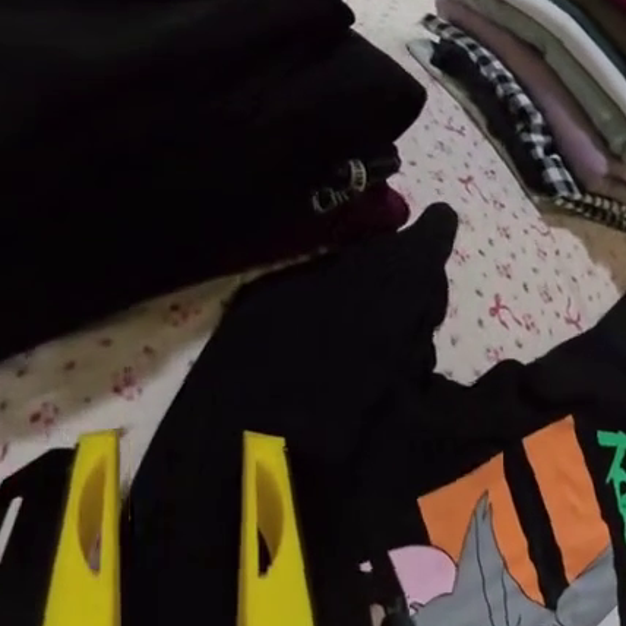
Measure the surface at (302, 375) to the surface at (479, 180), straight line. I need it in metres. 0.288 m.
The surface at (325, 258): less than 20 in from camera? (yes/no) Yes.
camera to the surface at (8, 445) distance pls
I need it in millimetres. 164 mm.
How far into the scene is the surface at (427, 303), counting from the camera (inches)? 9.9 in.
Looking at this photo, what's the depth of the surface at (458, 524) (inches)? 8.8 in.
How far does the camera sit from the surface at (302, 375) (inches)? 8.3 in.
